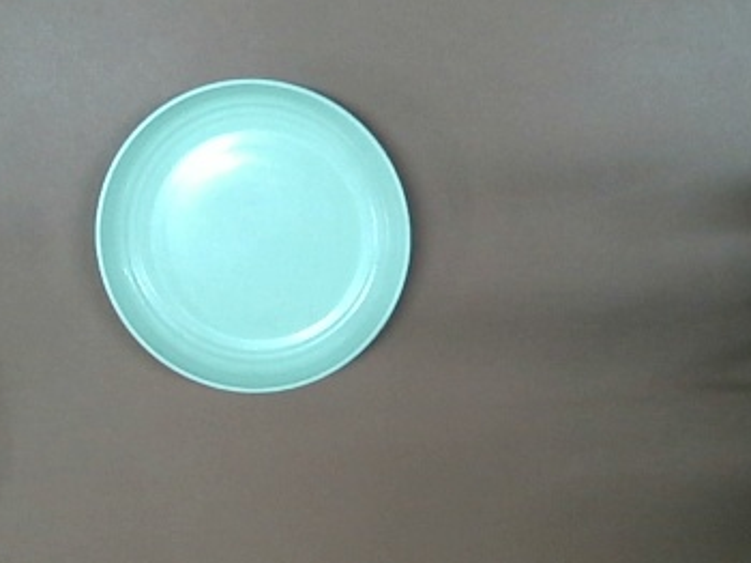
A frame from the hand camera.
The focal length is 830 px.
Operator: Would a gripper entering from the left border of the photo reach the pale mint-green plate located at 254,211 sooner than one entering from the right border?
A) no B) yes
Robot: B
Operator: If the camera pans steadily, which direction, right or left, makes the pale mint-green plate located at 254,211 drop out of view soonest?
A) right B) left
Robot: A
